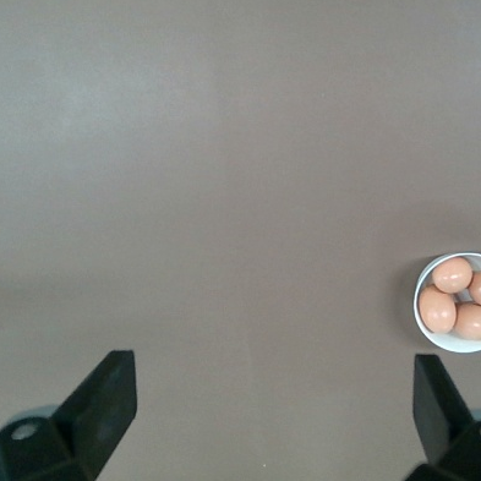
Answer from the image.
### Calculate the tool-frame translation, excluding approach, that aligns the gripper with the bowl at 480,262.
21.3 cm to the right and 6.8 cm down

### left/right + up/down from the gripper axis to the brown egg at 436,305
15.8 cm to the right and 11.3 cm down

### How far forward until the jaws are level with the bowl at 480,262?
38.1 cm

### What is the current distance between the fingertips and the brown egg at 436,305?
41.1 cm

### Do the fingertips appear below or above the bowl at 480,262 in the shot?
below

